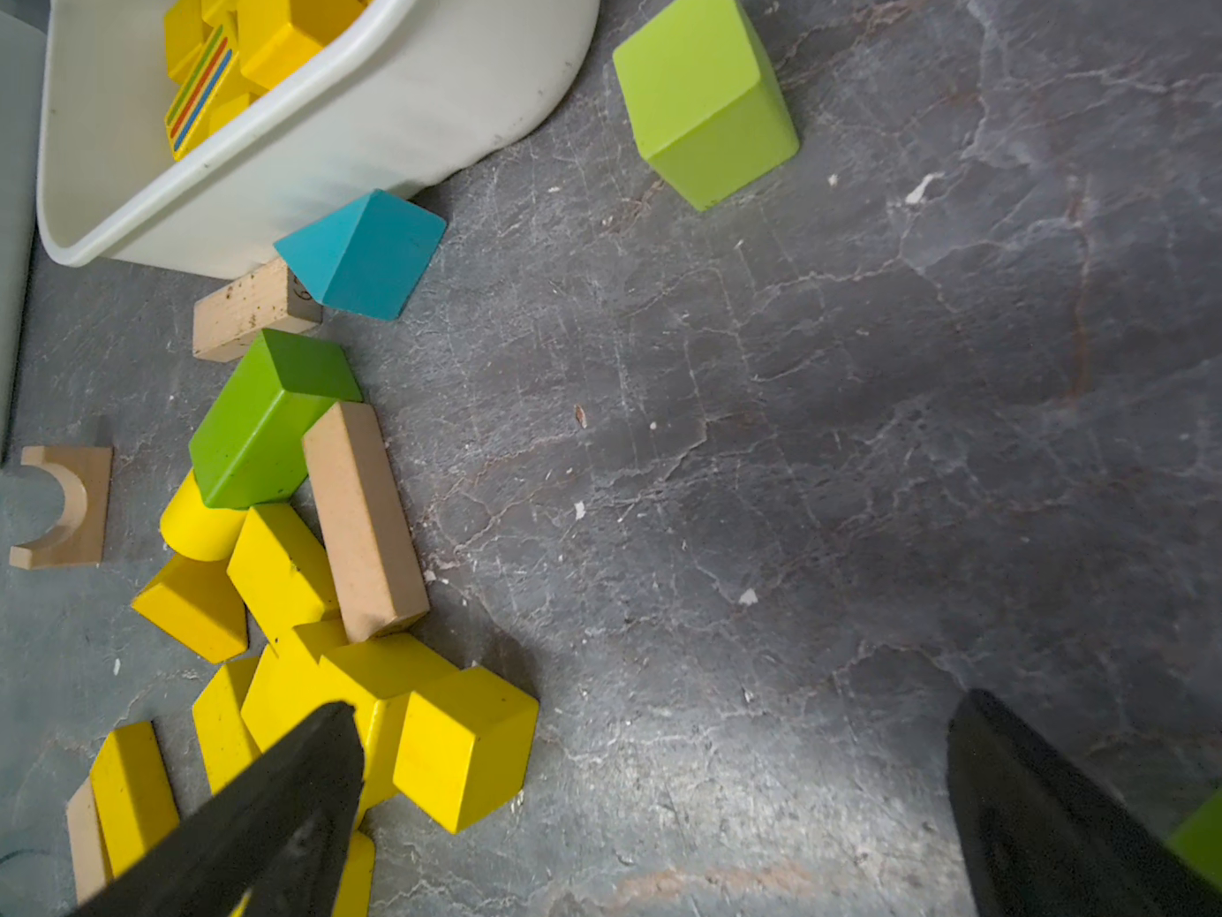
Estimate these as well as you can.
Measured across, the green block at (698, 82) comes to 3cm.
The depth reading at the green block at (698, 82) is 13cm.
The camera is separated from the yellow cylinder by 23cm.
